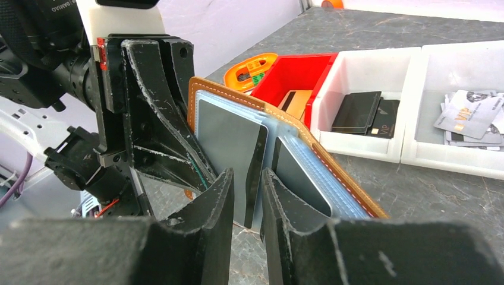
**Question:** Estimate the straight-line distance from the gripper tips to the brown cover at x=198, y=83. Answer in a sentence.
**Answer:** I'd put it at 2.6 in.

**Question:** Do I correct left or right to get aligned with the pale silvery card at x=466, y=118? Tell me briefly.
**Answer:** Right, judging by the image.

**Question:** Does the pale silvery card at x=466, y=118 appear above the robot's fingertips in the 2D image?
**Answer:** Yes.

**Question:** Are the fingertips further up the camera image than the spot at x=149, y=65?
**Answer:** No.

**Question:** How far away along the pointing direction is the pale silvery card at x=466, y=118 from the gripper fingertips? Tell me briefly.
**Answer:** Still 6.4 in.

